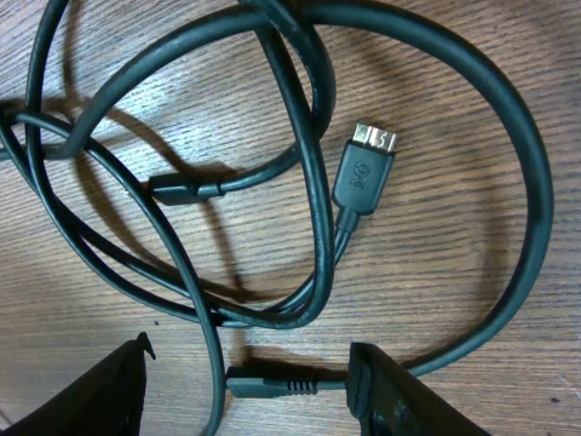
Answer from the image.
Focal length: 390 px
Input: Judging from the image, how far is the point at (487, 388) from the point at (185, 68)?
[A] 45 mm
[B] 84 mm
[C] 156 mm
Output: C
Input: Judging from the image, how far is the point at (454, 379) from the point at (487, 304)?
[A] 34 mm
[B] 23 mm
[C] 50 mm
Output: A
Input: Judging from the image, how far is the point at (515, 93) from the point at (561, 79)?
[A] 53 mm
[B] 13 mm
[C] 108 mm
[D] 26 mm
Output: D
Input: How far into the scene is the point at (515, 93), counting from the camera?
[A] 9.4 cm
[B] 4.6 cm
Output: A
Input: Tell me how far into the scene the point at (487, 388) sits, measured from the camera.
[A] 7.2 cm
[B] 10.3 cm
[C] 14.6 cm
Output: C
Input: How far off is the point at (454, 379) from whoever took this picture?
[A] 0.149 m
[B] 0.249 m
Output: A
